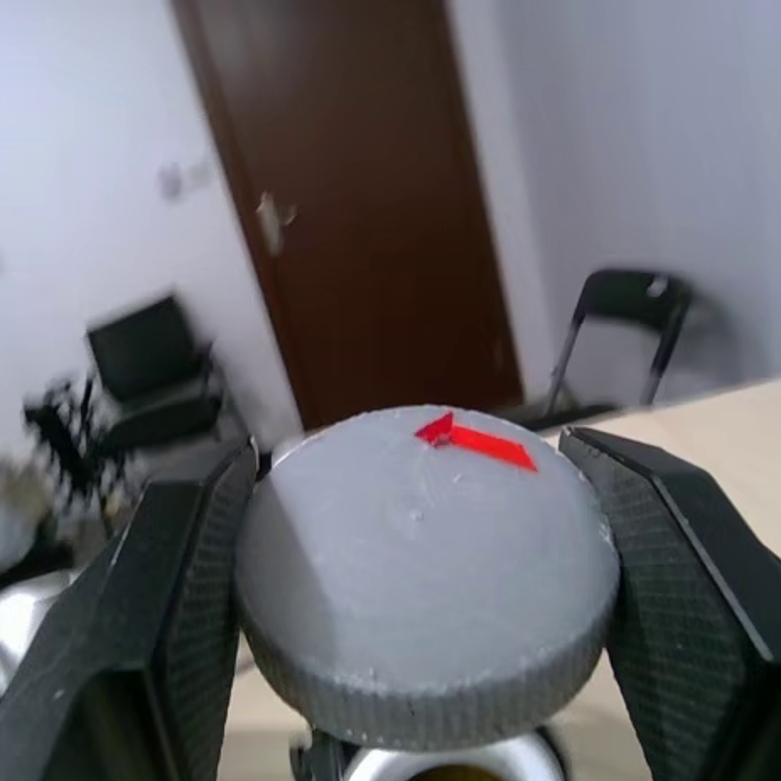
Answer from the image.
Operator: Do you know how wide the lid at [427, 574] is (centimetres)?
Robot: 4.6 cm
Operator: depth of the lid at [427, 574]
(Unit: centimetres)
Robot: 7.6 cm
